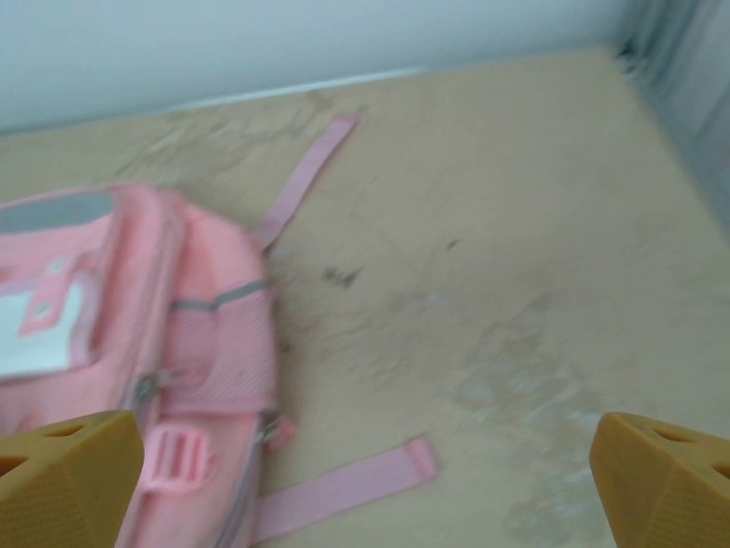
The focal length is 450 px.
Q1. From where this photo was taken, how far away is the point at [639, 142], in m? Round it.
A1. 0.42 metres.

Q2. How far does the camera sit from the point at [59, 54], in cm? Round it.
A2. 54 centimetres.

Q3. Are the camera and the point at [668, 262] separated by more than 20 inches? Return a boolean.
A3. False

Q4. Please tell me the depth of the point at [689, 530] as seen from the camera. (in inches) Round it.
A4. 3 inches.

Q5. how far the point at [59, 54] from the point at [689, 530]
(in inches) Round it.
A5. 28 inches.

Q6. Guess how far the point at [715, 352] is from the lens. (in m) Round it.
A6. 0.31 metres.

